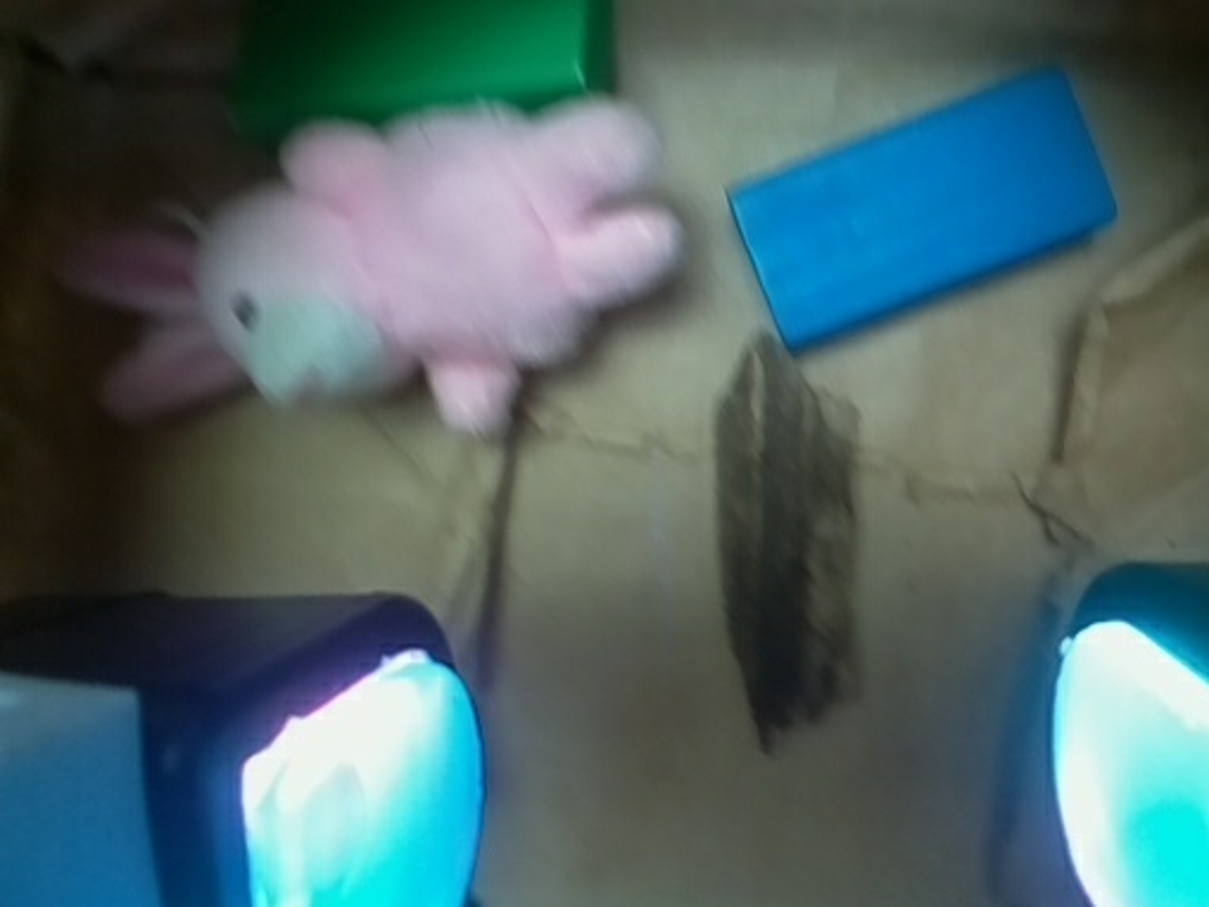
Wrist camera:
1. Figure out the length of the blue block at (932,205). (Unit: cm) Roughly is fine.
Somewhere around 6 cm.
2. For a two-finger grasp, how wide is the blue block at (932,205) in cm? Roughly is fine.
Something like 3 cm.
